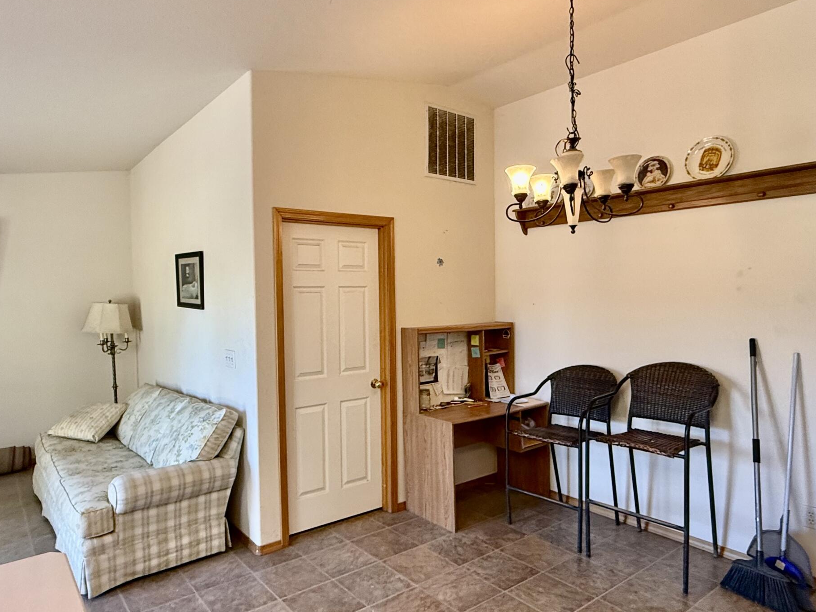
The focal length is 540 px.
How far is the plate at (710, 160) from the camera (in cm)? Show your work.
Edge pixels: (685, 158), (734, 158)
True span: about 28.7 cm
Span in the image = 734 - 685 = 49 px
Depth = focal length * true span / span in the image = 540 * 28.7 / 49 = 316.3 cm
